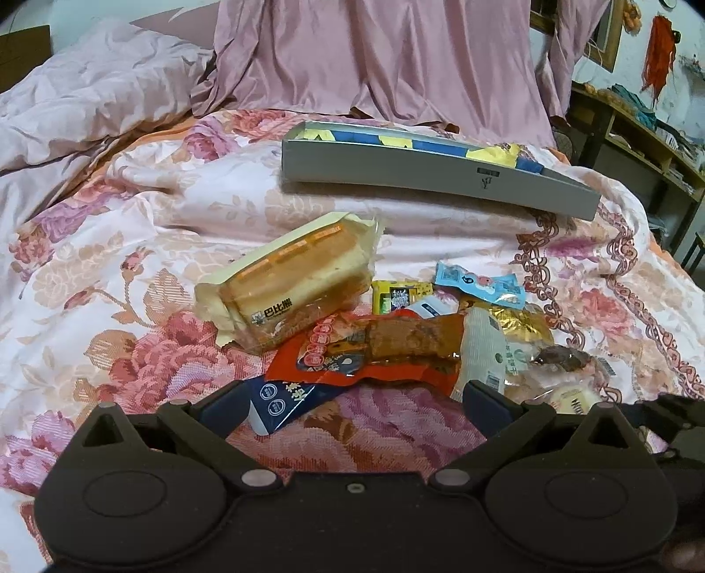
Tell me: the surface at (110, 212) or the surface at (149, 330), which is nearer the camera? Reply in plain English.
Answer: It's the surface at (149, 330).
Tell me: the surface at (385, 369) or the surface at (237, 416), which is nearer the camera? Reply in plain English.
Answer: It's the surface at (237, 416).
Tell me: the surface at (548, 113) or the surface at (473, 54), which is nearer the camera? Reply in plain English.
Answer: It's the surface at (473, 54).
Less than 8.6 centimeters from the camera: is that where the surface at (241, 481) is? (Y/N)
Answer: Y
